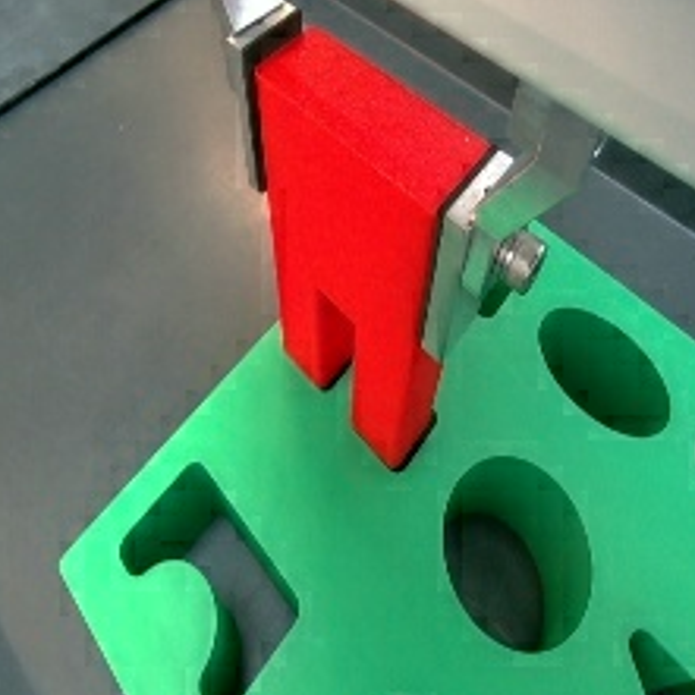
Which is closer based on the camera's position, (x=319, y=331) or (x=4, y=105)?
(x=319, y=331)

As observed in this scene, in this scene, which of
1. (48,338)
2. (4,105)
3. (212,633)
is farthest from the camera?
(4,105)

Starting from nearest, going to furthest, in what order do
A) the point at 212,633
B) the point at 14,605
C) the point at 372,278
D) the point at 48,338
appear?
the point at 372,278 → the point at 212,633 → the point at 14,605 → the point at 48,338

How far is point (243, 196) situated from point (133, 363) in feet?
0.358

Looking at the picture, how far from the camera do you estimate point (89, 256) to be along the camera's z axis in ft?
0.981

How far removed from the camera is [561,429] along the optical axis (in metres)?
0.199

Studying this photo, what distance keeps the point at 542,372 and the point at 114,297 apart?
0.236 meters

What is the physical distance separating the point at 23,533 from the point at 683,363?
12.00 inches

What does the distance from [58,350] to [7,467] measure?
2.12 inches

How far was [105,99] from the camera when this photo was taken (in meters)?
0.362

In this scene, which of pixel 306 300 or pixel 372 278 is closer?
pixel 372 278

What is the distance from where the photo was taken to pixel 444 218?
0.364 feet

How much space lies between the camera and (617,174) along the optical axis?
0.324 metres

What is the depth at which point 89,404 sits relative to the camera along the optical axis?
25.7cm

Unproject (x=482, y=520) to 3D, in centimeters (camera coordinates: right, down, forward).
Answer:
(6.3, 6.1, 23.2)

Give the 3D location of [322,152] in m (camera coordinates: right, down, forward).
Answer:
(-0.007, -0.038, 0.127)

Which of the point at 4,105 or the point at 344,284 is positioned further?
the point at 4,105

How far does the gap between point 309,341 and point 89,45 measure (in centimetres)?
33.2

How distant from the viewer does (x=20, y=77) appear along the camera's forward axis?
0.358m

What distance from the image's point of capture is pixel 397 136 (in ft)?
0.394

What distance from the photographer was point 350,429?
0.198 m

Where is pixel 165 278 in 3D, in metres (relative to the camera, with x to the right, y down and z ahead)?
(-0.111, -0.032, 0.292)

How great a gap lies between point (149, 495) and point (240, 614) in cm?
6.0
